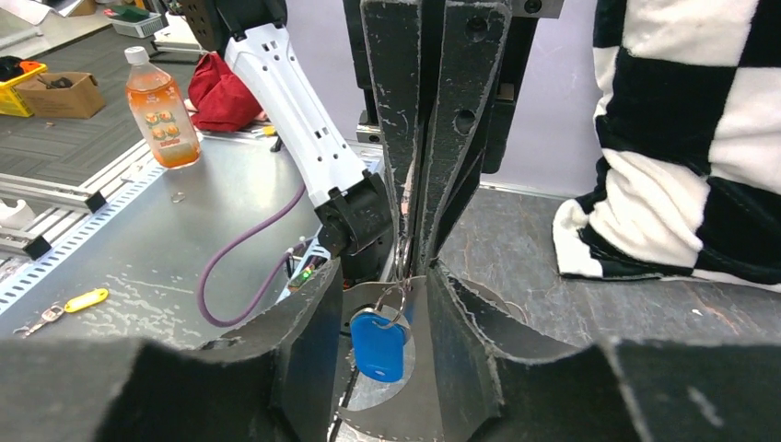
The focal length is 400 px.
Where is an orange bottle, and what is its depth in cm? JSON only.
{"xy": [161, 110], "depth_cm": 65.1}
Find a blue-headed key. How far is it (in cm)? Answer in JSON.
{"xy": [378, 345], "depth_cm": 16.4}
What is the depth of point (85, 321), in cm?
49.3
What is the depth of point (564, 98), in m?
0.620
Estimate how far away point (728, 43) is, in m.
0.357
